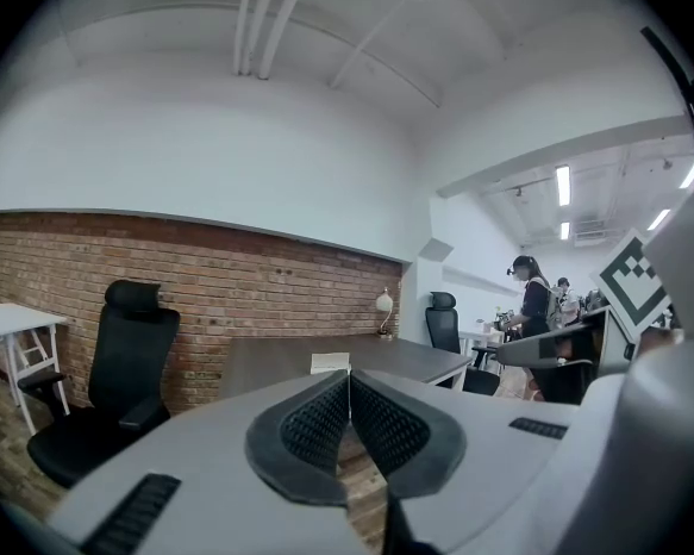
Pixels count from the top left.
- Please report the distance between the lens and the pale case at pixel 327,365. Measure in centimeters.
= 70.9
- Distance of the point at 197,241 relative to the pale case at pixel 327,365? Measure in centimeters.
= 103.1
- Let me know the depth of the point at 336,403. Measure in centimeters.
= 8.5
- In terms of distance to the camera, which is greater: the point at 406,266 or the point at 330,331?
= point at 406,266
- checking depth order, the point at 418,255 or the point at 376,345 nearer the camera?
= point at 376,345
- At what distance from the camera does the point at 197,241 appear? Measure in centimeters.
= 89.7
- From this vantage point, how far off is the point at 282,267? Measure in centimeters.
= 116.3
